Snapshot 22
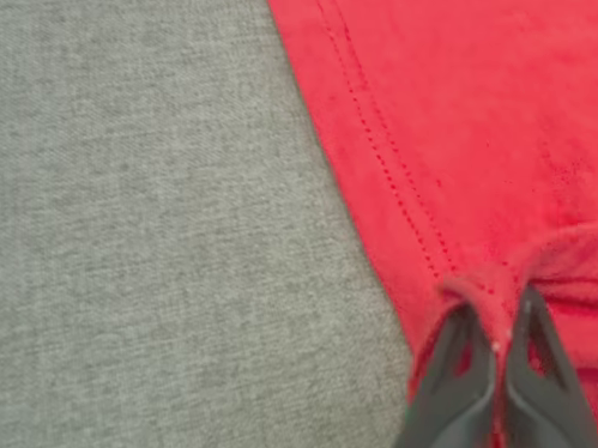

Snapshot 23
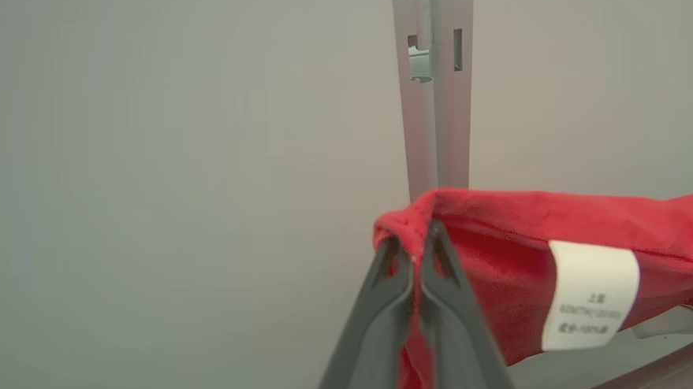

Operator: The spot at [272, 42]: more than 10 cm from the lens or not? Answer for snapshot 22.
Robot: yes
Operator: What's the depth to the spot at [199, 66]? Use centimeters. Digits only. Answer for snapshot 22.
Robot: 16.5
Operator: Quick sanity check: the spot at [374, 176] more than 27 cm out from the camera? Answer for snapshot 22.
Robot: no
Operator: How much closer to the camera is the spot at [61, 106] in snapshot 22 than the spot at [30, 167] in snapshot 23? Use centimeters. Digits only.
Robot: 13.3
